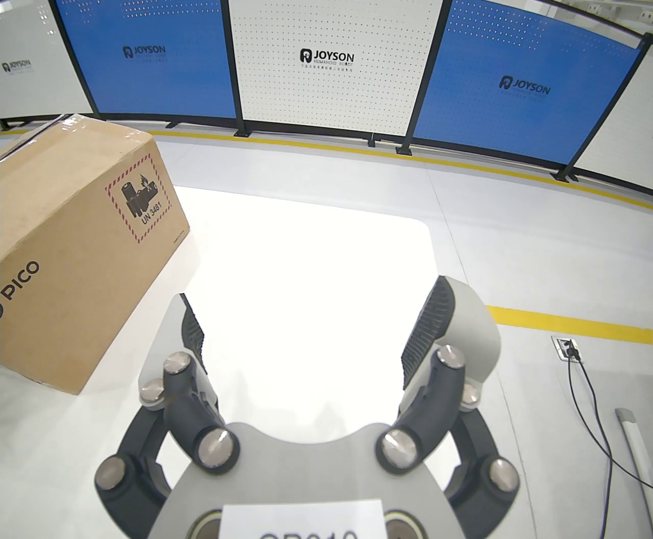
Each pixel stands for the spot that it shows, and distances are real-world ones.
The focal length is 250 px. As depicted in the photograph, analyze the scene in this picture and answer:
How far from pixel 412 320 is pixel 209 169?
1942 millimetres

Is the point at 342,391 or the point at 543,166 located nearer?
the point at 342,391

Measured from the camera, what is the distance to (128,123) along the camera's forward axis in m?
2.29

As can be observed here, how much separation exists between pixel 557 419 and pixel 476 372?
1.19m

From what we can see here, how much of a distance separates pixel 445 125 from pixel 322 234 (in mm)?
2309

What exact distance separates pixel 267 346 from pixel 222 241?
211 mm

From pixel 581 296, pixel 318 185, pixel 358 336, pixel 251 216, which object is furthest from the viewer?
pixel 318 185

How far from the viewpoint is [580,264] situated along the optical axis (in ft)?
4.49

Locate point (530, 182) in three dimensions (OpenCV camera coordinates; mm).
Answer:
(1824, -755, 1961)

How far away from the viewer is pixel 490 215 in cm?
162.1

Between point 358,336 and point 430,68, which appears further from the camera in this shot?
point 430,68

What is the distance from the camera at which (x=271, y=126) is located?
2.25 metres

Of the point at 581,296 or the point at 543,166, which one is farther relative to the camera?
the point at 543,166

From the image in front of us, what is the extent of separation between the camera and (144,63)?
191.0cm

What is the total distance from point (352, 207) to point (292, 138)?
1126 millimetres

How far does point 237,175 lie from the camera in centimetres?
178.7

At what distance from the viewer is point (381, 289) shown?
0.38 meters

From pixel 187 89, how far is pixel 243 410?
8.888 feet

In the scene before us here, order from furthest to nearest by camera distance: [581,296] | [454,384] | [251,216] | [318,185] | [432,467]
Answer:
[318,185], [581,296], [251,216], [432,467], [454,384]

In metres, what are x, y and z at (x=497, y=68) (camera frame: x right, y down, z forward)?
(1.384, -1.550, 1.688)

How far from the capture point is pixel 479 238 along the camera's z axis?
1.46 meters

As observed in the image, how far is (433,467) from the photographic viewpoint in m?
0.24

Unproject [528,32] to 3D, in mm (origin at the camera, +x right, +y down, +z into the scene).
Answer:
(1513, -1702, 1482)
